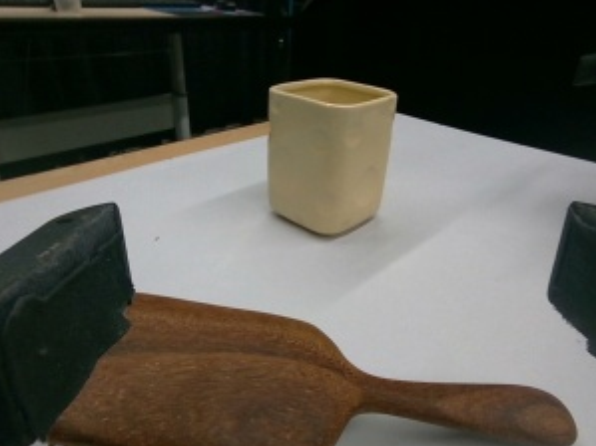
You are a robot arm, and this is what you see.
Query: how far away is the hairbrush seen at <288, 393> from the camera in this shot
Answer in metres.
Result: roughly 0.177 m
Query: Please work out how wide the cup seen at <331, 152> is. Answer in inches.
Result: roughly 3.9 in
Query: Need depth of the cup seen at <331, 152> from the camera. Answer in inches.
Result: roughly 12.5 in
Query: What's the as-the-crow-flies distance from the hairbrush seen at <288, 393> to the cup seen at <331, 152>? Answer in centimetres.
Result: roughly 19.1 cm
